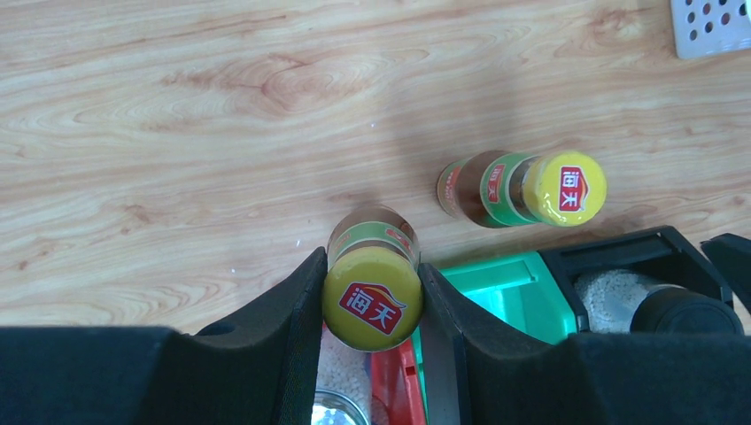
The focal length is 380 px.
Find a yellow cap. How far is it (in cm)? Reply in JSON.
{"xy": [564, 185], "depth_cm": 16.0}
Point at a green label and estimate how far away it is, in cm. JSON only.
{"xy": [499, 172], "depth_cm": 20.4}
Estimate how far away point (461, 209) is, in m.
0.264
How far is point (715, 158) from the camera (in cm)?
35.5
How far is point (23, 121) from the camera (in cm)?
33.1
